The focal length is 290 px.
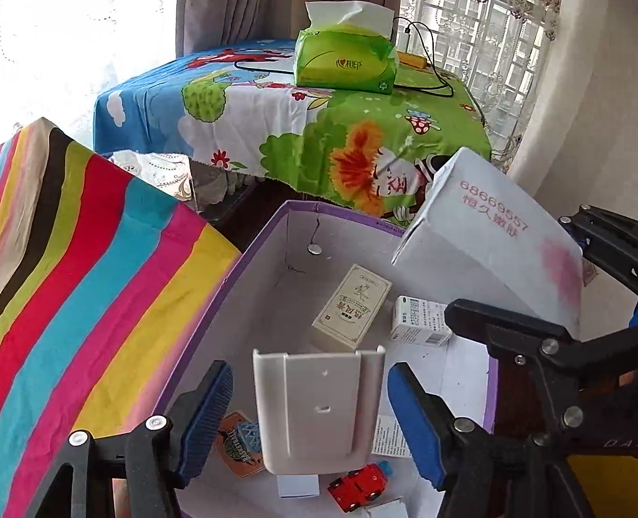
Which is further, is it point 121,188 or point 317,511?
point 121,188

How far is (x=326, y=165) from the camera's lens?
362 mm

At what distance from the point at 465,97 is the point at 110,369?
670mm

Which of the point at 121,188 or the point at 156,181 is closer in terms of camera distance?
the point at 121,188

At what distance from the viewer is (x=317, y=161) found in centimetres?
36.1

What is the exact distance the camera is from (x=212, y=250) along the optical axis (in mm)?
268

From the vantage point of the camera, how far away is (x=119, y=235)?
0.268 meters

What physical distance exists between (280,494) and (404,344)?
0.219m

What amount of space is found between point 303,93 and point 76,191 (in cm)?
29.6

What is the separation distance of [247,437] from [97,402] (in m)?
0.141

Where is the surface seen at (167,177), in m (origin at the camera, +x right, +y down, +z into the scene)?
(-0.520, -0.295, 0.887)

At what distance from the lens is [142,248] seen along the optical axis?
262mm

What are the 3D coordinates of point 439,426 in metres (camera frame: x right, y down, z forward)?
(0.036, 0.047, 0.069)

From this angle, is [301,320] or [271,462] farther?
[301,320]

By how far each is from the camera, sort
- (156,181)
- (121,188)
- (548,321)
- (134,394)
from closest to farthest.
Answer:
1. (548,321)
2. (134,394)
3. (121,188)
4. (156,181)

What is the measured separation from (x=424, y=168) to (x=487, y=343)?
0.880ft

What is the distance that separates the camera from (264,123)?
13.69 inches

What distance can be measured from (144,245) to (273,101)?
0.743ft

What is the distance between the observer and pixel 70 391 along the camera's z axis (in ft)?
0.527

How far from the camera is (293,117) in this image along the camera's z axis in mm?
327

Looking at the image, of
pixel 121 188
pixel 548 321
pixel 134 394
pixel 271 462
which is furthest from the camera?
pixel 121 188

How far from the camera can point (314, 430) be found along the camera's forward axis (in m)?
0.108

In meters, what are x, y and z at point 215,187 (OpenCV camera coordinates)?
(-0.384, -0.273, 1.023)
